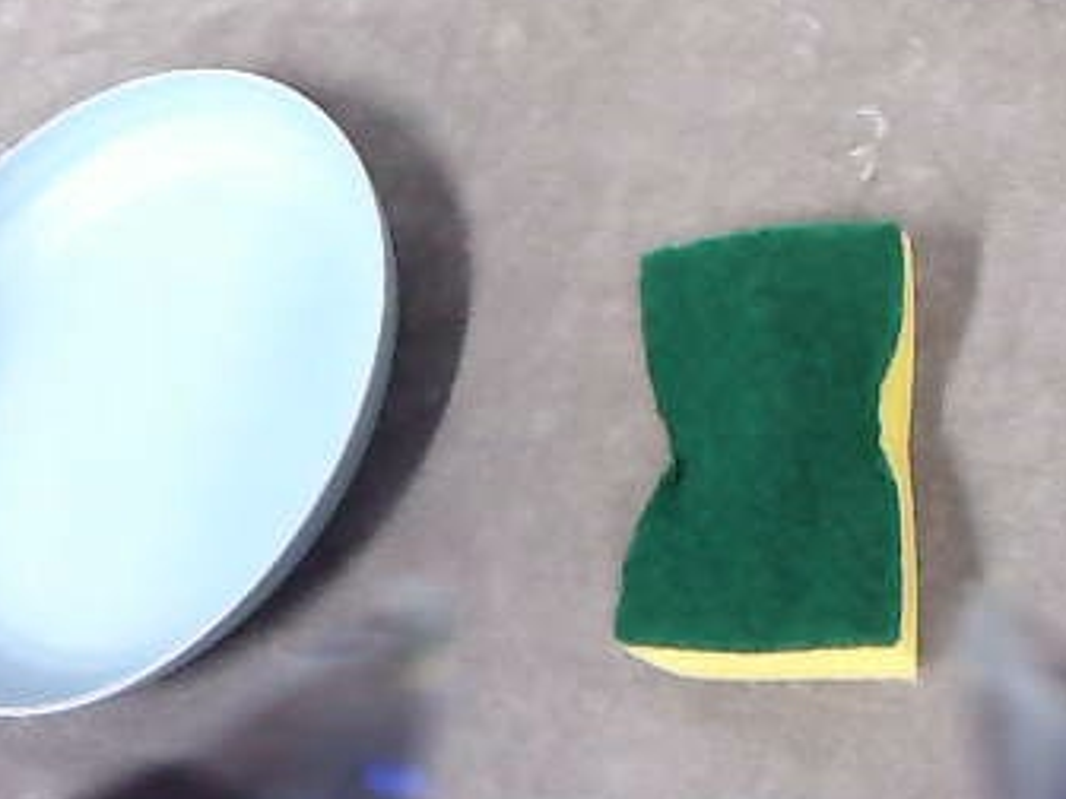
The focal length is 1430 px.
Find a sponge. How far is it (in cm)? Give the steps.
Pixel: (775, 556)
Edge pixels: (766, 229), (766, 676)
Size in pixels = 676 − 229 = 447 px
Physical size ≈ 10.2 cm
Depth = focal length × physical size / size in pixels = 1430 × 10.2 / 447 = 32.6 cm
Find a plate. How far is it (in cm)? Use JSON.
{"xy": [118, 388], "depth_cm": 44.0}
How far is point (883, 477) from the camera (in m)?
0.313
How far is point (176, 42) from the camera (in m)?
0.499
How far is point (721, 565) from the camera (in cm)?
31.3
